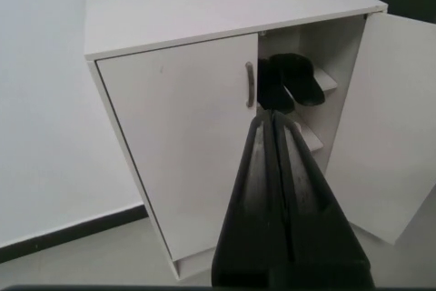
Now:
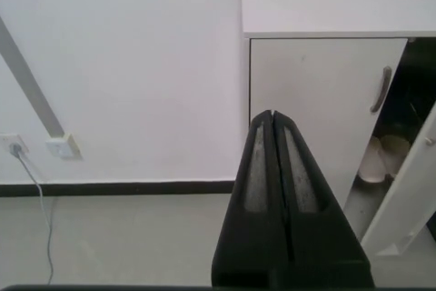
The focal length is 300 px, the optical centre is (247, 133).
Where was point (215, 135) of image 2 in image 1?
[114, 161]
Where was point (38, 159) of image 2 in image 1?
out of view
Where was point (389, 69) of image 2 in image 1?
[250, 64]
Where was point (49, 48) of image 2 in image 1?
out of view
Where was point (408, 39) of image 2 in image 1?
[258, 33]
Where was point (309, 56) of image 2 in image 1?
[165, 67]
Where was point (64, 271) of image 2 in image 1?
out of view
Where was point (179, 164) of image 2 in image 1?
[83, 202]
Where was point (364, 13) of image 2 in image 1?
[214, 14]
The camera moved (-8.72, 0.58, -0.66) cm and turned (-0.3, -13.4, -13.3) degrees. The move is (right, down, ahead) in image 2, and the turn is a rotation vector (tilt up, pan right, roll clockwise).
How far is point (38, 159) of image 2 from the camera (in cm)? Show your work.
Match in image 1: out of view, so can't triangulate
Depth ≈ 100.9 cm
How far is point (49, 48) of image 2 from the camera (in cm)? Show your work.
Match in image 1: out of view, so can't triangulate
Depth ≈ 74.2 cm
